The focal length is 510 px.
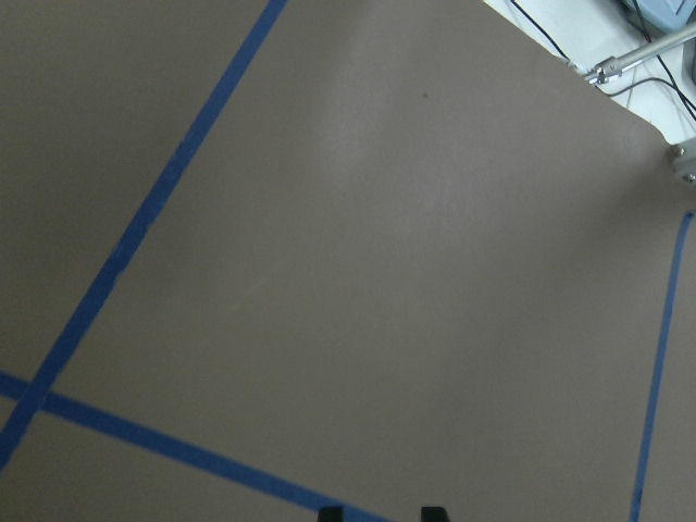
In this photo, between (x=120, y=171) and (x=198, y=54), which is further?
(x=198, y=54)

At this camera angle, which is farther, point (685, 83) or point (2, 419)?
point (685, 83)

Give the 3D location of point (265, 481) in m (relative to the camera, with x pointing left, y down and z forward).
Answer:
(0.044, 0.117, 0.272)

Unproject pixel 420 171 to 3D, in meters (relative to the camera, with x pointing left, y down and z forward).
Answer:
(-0.050, -0.065, 0.353)

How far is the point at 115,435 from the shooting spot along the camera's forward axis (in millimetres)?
248

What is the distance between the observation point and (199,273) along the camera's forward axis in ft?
0.92

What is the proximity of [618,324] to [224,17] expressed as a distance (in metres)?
0.36

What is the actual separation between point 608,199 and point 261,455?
344mm

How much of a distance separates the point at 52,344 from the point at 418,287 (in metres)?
0.21

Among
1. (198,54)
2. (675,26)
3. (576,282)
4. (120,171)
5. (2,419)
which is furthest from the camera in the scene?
(675,26)

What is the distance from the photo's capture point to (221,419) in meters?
0.27

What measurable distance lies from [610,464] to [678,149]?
0.954 ft

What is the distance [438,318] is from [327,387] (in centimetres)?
9.0

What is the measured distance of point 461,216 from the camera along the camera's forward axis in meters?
0.36

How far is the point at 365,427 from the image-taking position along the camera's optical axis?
301 millimetres

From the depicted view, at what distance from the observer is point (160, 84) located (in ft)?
0.95

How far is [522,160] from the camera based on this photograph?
0.40 metres

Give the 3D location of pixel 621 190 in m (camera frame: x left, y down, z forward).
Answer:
(-0.234, -0.063, 0.434)

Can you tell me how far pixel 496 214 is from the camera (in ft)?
1.23

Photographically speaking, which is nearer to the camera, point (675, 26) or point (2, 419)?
point (2, 419)

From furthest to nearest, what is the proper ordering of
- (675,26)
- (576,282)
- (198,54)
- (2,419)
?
(675,26)
(576,282)
(198,54)
(2,419)

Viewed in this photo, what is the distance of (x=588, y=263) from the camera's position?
0.40 m

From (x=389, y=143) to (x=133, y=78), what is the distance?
6.45 inches
